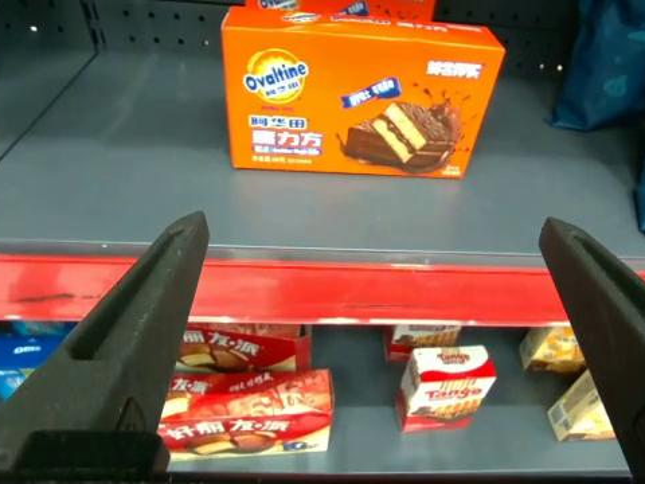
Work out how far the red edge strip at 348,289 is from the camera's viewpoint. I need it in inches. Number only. 10.9
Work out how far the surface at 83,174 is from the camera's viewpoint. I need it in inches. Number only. 12.7
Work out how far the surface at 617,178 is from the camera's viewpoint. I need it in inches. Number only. 13.7
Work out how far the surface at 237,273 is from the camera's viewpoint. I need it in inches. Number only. 10.7
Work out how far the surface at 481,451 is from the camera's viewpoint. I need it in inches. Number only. 23.1
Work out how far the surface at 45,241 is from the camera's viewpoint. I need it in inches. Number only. 10.7
